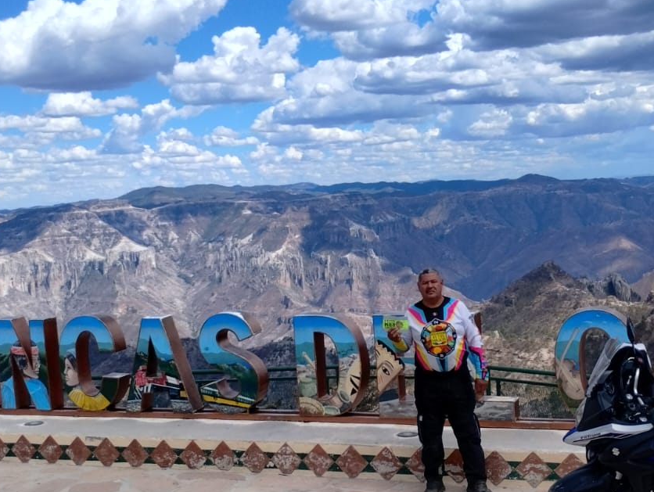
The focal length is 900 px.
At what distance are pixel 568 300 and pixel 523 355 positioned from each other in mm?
13527

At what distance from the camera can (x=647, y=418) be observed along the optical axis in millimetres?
5073

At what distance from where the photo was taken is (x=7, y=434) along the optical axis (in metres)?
8.91

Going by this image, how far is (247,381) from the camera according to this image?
901cm

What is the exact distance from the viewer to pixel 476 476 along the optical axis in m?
6.82

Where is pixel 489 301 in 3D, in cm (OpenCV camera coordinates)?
(1343, 461, 7363)

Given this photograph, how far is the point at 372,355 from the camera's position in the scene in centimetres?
860

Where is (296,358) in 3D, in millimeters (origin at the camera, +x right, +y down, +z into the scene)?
(-295, 1099, 8763)

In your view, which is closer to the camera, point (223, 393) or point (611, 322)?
point (611, 322)

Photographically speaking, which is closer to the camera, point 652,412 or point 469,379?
point 652,412

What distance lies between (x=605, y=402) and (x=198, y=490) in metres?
3.65

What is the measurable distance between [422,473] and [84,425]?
3596 mm

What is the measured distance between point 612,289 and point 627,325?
3004 inches

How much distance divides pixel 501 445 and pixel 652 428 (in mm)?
2345

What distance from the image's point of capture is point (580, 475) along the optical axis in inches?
214

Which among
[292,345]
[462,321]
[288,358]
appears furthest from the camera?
[288,358]

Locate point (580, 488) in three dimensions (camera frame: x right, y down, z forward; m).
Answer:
(1.53, 1.46, 5.36)

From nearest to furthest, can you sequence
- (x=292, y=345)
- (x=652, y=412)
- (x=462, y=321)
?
(x=652, y=412) < (x=462, y=321) < (x=292, y=345)

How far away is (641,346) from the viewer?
207 inches

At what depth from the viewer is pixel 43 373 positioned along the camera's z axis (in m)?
9.83

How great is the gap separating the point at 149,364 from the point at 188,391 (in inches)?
21.4

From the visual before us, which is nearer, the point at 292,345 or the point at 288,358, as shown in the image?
the point at 292,345

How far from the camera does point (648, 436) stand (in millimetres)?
5043
